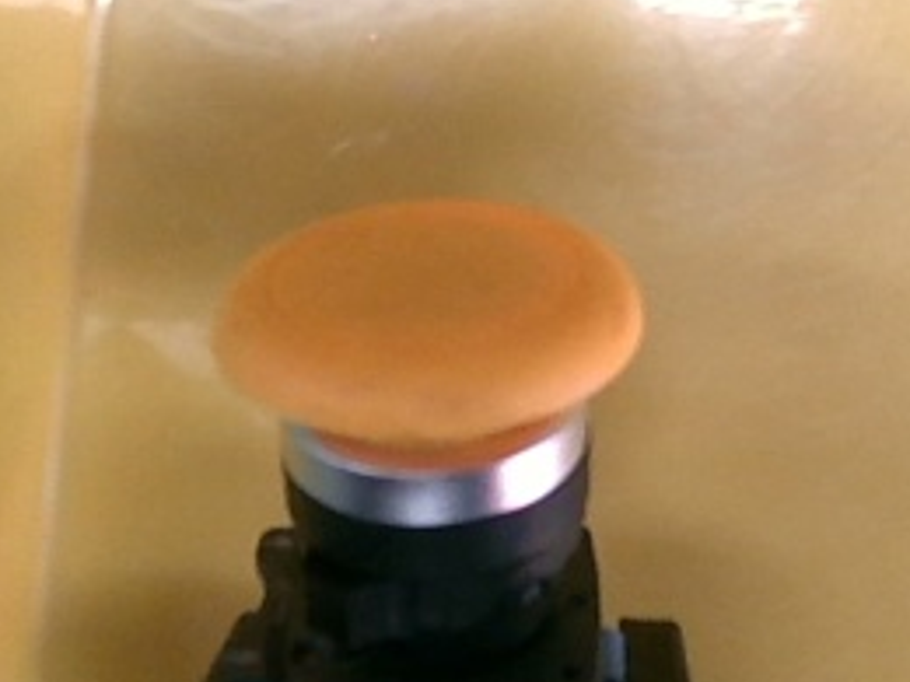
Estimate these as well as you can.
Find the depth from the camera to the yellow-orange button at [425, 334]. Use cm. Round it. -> 12
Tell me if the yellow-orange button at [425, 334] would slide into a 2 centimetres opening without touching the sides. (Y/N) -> N
